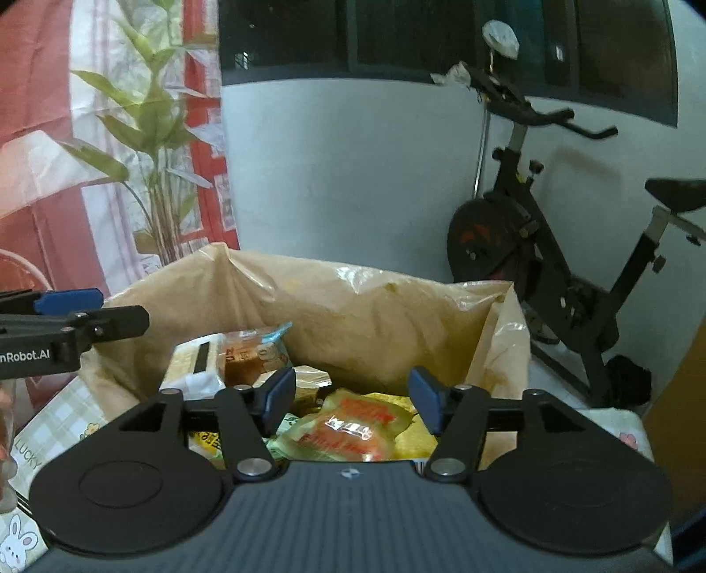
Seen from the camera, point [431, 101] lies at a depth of 1.16 m.
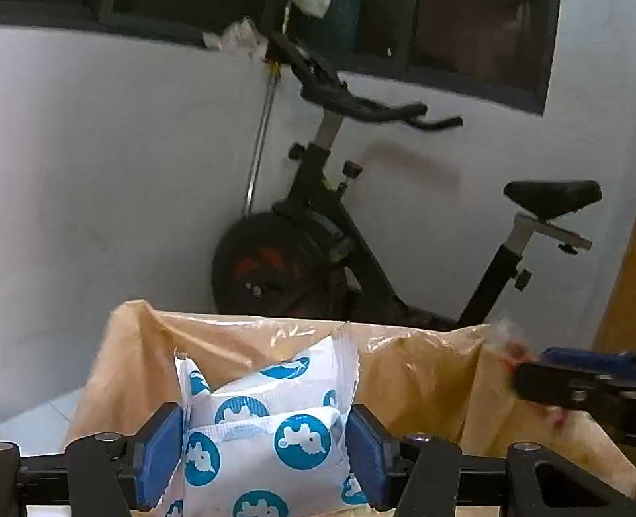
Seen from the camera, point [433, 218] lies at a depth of 1.45 m.
